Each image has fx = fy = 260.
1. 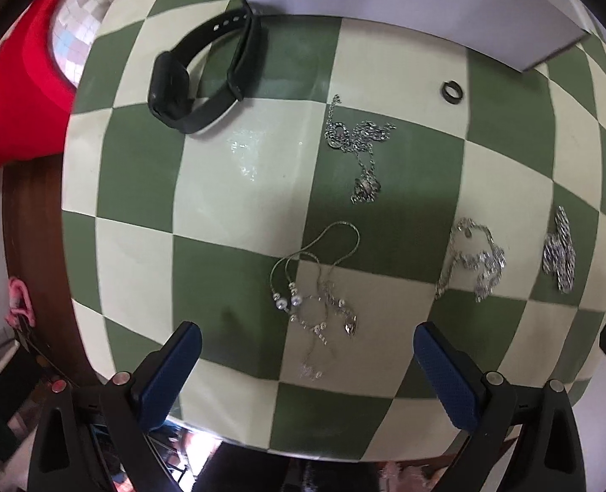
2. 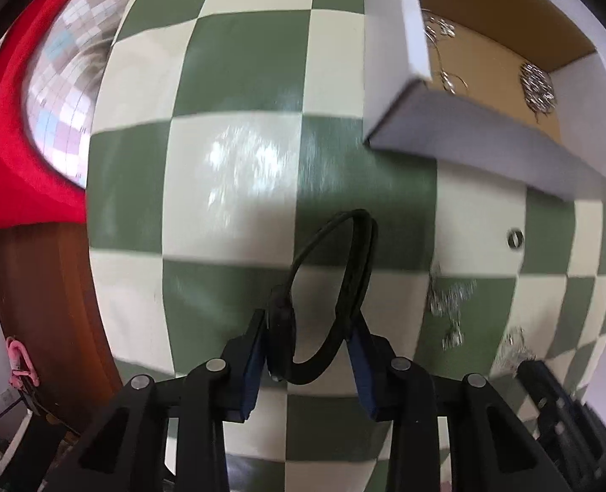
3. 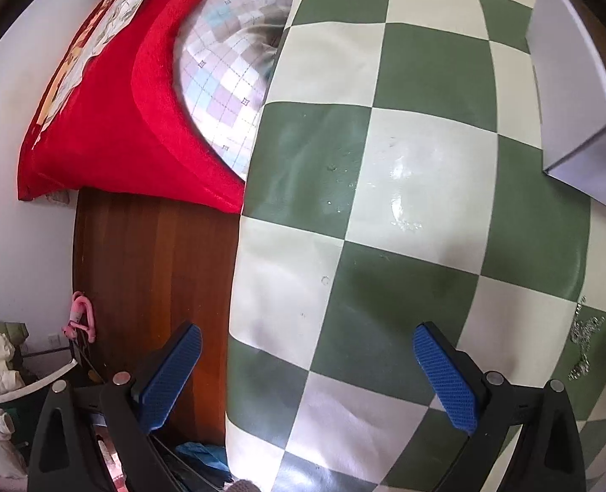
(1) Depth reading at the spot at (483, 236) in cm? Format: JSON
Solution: {"result_cm": 10.9}
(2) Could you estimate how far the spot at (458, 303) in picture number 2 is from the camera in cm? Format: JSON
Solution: {"result_cm": 13.3}
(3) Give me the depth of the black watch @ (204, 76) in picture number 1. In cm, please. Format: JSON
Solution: {"result_cm": 11.7}
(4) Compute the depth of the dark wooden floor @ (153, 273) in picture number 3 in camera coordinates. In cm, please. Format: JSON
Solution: {"result_cm": 84.8}
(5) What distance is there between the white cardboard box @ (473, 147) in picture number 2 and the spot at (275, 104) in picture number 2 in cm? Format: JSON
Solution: {"result_cm": 10.2}
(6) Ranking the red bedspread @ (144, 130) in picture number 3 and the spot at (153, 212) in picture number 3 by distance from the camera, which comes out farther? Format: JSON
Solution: {"result": "spot at (153, 212) in picture number 3"}
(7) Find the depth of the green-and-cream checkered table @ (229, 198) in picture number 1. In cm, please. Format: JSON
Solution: {"result_cm": 12.7}
